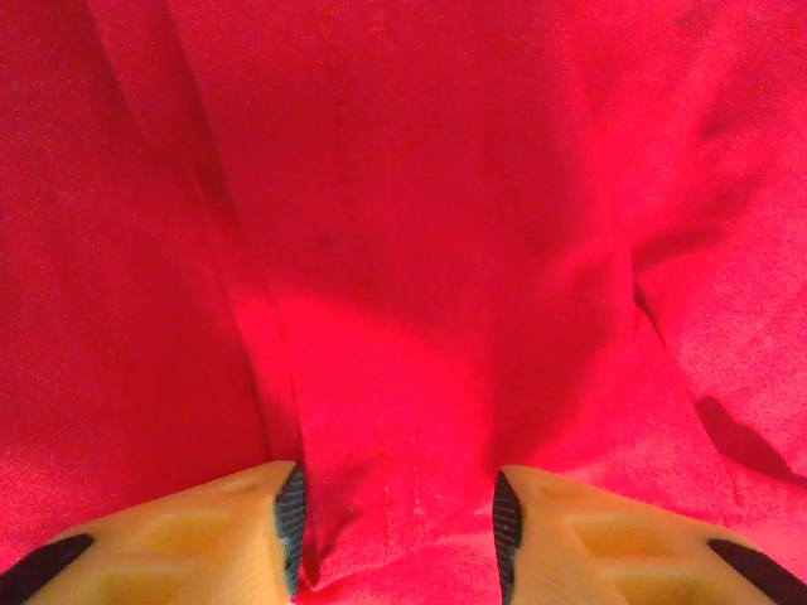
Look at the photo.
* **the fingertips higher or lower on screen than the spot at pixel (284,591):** Higher.
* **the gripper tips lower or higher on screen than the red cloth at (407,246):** Lower.
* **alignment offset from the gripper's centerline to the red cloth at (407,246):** Right: 0.001 meters; up: 0.045 meters.
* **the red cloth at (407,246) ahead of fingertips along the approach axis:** 0.007 meters.
